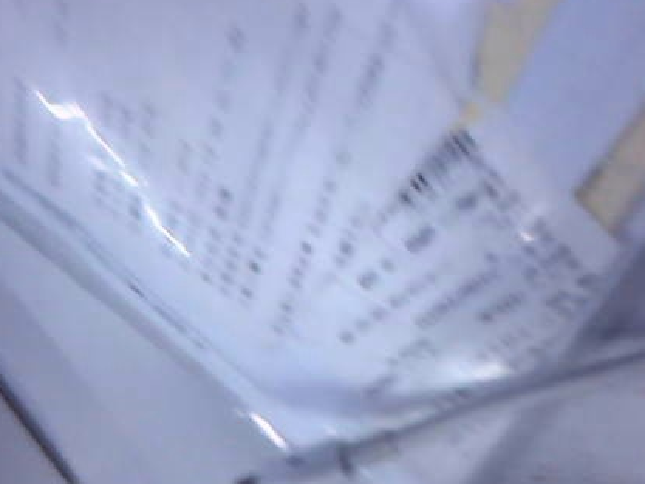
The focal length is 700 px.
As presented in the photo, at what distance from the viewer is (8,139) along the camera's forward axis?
159 mm

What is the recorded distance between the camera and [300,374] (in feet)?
0.466

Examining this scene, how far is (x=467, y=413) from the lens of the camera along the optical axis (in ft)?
0.419

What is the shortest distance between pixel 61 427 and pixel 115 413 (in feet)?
0.098

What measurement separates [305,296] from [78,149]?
5.9cm

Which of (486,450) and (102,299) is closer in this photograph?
(486,450)

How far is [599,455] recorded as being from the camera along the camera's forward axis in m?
0.124

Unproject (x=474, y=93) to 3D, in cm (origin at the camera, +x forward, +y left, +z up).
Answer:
(10.2, -2.2, 2.1)

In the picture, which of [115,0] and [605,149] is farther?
[115,0]

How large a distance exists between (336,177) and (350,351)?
35mm

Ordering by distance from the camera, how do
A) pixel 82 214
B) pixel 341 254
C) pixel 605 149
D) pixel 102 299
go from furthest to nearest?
pixel 102 299 → pixel 82 214 → pixel 341 254 → pixel 605 149

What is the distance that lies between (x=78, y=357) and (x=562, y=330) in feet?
0.442

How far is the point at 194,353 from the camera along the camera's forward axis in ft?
0.518

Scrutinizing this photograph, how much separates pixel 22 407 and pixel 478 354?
160 millimetres

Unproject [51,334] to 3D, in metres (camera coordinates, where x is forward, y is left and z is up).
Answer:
(0.196, 0.077, -0.026)

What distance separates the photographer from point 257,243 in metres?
0.133

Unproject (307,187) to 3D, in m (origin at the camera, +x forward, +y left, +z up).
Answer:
(0.122, 0.003, 0.009)

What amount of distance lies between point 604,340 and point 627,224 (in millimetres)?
23

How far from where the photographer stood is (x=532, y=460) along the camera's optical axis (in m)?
0.131

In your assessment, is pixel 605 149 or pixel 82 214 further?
pixel 82 214

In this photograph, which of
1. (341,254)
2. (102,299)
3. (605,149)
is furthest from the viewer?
(102,299)

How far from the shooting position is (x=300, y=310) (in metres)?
0.134

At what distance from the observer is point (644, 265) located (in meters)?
0.108
